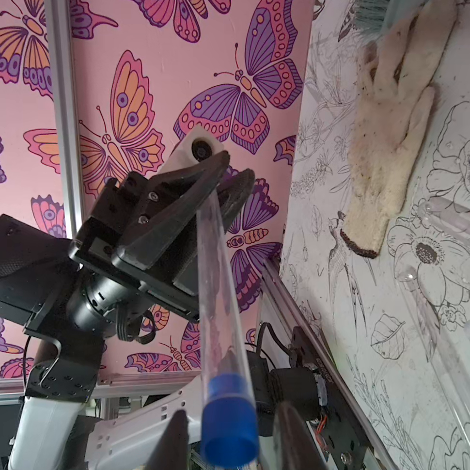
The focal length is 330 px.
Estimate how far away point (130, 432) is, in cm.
40.4
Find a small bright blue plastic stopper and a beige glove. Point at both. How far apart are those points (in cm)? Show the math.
Small bright blue plastic stopper: pixel (228, 415), depth ≈ 8.3 cm
Beige glove: pixel (396, 97), depth ≈ 29.3 cm
Offset in the image plane ≈ 22.0 cm
Depth offset = 29.3 − 8.3 = 21.0 cm
Total distance = √(offset in the image plane² + depth offset²) = √(22.0² + 21.0²) = 30.4 cm
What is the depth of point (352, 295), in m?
0.379
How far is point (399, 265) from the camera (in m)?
0.304
